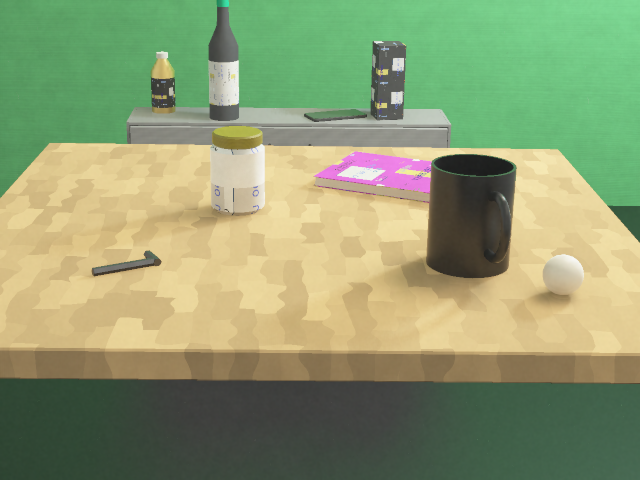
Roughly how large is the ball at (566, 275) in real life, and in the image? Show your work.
Actual size ~ 3.9 cm
Endpoints: (542, 275), (583, 275)
Size in the image = 583 - 542 = 41 px
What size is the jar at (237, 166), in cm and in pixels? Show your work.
Actual size ~ 10.6 cm
Endpoints: (237, 126), (237, 215)
Size in the image = 215 - 126 = 89 px
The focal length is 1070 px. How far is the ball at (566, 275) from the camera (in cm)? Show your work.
Depth = focal length * actual size / size in the image = 1070 * 3.9 / 41 = 101.8 cm
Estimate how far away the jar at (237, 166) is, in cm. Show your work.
Depth = focal length * actual size / size in the image = 1070 * 10.6 / 89 = 127.4 cm
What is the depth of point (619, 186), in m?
3.779
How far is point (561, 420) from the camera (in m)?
2.330
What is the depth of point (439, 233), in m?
1.093
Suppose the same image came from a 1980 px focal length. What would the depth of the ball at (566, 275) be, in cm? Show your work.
Depth = focal length * actual size / size in the image = 1980 * 3.9 / 41 = 188.3 cm
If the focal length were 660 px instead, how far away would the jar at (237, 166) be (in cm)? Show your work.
Depth = focal length * actual size / size in the image = 660 * 10.6 / 89 = 78.6 cm
